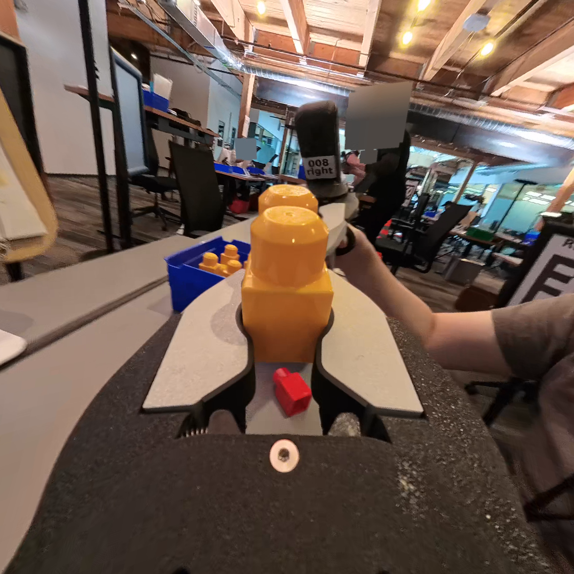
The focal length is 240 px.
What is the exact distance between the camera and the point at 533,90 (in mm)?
4258

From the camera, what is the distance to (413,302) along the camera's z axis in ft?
1.271

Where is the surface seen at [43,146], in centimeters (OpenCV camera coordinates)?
(-374.8, -216.2, 370.2)

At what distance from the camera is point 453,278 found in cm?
385.4

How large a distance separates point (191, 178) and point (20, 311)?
3.728 ft

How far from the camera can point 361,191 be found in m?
1.818

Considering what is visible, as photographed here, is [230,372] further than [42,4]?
No

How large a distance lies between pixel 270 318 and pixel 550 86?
22.717ft

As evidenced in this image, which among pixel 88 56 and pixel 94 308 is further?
pixel 88 56

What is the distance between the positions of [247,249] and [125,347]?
32.3 cm

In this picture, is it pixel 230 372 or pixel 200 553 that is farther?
pixel 230 372

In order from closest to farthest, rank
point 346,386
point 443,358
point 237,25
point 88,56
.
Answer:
point 346,386 → point 443,358 → point 88,56 → point 237,25

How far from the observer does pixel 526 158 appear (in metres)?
4.837

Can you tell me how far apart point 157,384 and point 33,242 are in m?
0.340

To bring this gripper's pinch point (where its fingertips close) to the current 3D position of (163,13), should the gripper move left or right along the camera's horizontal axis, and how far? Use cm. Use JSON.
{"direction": "left", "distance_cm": 219.4}

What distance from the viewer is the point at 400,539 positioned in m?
0.040

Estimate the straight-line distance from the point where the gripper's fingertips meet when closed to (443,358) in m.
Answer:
0.377

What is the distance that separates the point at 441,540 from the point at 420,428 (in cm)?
2.1

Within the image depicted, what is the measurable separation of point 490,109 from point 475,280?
124.49 inches

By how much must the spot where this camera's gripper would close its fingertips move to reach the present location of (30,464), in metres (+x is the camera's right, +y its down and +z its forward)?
(-0.221, 0.161, 0.064)

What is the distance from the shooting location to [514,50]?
3628mm

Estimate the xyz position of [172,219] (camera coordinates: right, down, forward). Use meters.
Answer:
(-1.591, -0.936, 3.360)

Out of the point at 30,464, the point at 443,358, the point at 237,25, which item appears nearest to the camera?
the point at 30,464

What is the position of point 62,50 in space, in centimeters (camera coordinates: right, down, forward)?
(-333.2, -351.4, 357.7)

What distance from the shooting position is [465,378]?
1.681 m

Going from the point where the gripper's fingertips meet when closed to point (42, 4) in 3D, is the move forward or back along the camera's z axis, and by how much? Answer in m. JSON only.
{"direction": "forward", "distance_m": 3.076}

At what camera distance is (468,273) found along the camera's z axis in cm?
380.2
